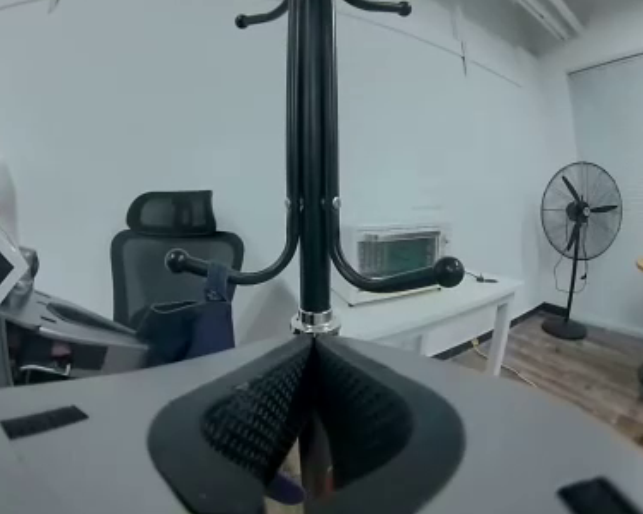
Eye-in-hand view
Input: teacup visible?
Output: No
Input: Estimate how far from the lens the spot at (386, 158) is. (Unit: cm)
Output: Around 137.1 cm.
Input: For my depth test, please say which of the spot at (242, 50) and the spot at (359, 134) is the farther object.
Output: The spot at (359, 134) is the farther one.
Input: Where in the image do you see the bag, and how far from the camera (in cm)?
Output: (174, 328), 20.7 cm
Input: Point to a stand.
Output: (311, 110)
